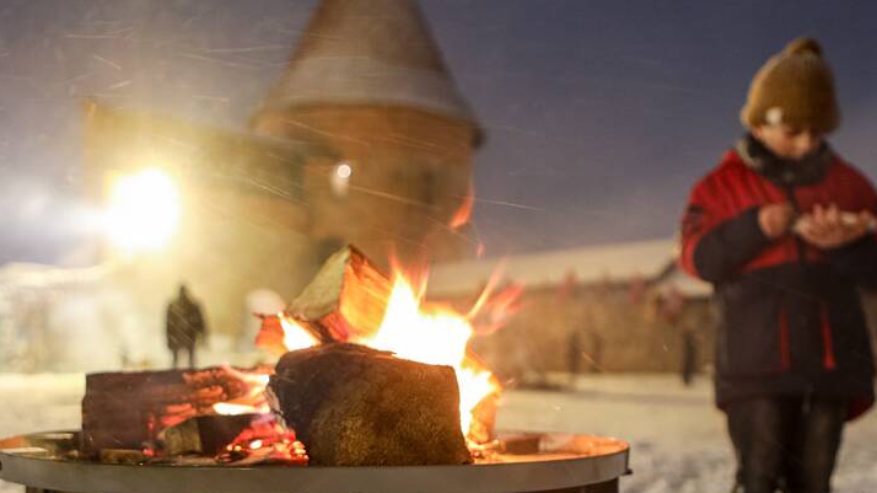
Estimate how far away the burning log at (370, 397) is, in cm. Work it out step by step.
Edges: (276, 403), (460, 401)
Actual size ~ 28.6 cm
Size in pixels = sqrt((460 - 276)**2 + (403 - 401)**2) = 184 px
Focal length ~ 810 px
Depth = focal length * actual size / size in pixels = 810 * 28.6 / 184 = 125.9 cm
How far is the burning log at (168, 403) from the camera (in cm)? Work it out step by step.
Edges: (81, 403), (252, 395)
Actual size ~ 32.1 cm
Size in pixels = sqrt((252 - 81)**2 + (403 - 395)**2) = 171 px
Depth = focal length * actual size / size in pixels = 810 * 32.1 / 171 = 152.1 cm
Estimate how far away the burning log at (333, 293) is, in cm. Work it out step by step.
Edges: (377, 265), (319, 333)
Actual size ~ 17.0 cm
Size in pixels = sqrt((377 - 319)**2 + (333 - 265)**2) = 89 px
Depth = focal length * actual size / size in pixels = 810 * 17.0 / 89 = 154.7 cm
